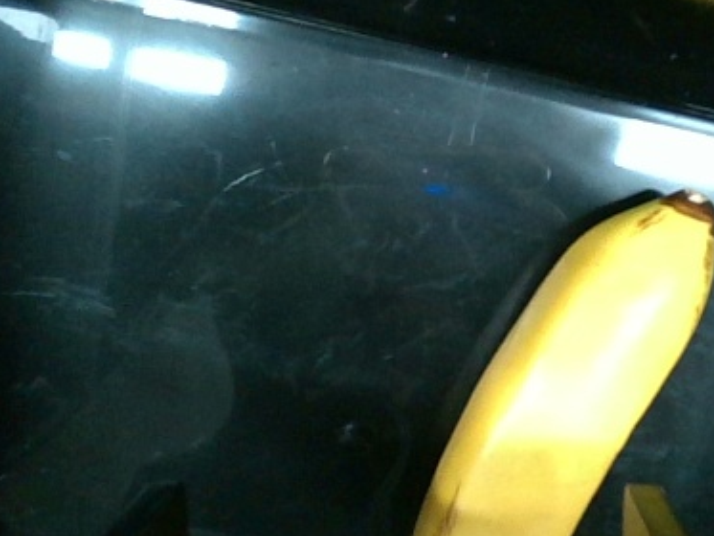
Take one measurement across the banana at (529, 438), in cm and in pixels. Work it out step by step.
True size ≈ 3.7 cm
Endpoints: (464, 409), (607, 473)
Size in pixels = √((607 − 464)² + (473 − 409)²) = 157 px
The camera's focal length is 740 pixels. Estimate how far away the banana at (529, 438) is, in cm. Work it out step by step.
Depth = focal length × true size / size in pixels = 740 × 3.7 / 157 = 17.4 cm
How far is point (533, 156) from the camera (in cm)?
20.0
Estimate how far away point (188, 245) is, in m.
0.204
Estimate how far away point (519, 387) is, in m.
0.169
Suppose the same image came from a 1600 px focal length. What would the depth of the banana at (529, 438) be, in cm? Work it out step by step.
Depth = focal length × true size / size in pixels = 1600 × 3.7 / 157 = 37.7 cm
